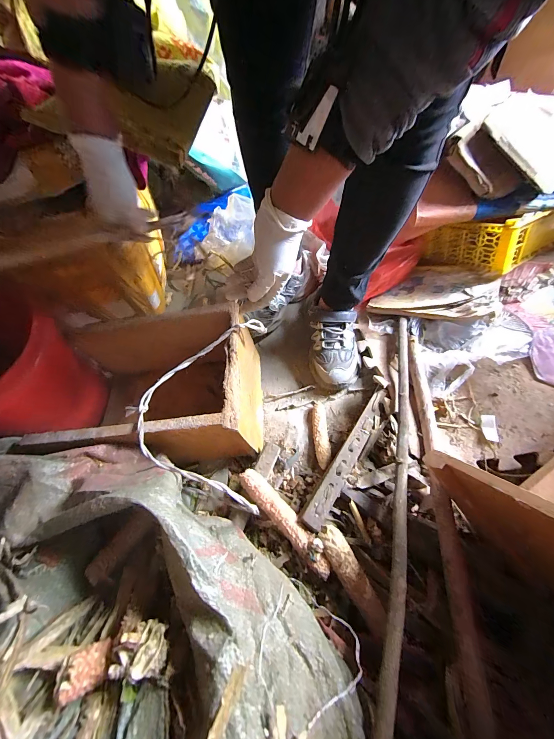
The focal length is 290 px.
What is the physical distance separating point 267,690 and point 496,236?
79.8cm

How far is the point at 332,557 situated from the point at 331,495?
78mm

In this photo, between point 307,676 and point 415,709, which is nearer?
point 307,676

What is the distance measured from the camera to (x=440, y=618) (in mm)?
369

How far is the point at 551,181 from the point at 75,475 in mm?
1339

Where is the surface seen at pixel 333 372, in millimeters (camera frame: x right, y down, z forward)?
(116, 7, 597)

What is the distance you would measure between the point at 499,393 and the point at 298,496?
0.425 meters

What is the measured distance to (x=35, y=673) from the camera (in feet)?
0.833

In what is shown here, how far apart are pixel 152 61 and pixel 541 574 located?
752mm

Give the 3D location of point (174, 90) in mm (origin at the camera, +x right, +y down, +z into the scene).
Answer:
(-140, -380, 398)

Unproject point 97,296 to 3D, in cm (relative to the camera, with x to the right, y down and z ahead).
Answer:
(-36.5, -14.9, 59.6)

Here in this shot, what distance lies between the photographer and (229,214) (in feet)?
2.384

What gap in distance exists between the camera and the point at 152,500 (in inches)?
10.66

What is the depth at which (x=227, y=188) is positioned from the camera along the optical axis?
83.8 cm

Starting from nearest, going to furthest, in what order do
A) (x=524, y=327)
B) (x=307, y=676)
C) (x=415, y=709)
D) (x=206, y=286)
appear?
(x=307, y=676) → (x=415, y=709) → (x=524, y=327) → (x=206, y=286)

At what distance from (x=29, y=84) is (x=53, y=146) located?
13.8 cm

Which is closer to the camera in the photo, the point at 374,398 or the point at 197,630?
the point at 197,630

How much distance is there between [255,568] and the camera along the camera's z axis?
1.124 ft

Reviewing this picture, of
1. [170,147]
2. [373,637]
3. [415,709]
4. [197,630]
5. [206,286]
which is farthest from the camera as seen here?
[206,286]

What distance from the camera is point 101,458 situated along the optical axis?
0.411m

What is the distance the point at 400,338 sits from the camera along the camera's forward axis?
2.076ft

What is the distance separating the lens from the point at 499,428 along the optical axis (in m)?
0.528
